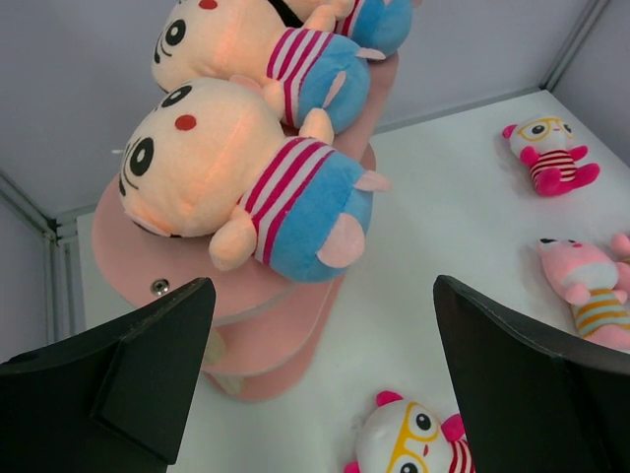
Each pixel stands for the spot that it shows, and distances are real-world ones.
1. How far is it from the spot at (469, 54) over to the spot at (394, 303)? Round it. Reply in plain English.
It's about 55 cm.
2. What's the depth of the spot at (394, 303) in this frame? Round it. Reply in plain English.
64 cm, roughly.
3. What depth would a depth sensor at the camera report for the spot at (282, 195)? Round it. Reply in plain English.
22 cm or so.
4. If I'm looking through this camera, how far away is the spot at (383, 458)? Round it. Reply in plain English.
Roughly 46 cm.
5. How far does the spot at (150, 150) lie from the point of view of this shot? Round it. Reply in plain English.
Depth: 22 cm.
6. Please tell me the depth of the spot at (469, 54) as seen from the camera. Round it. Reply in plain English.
About 80 cm.
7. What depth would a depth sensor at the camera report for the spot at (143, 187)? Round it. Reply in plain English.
The depth is 22 cm.
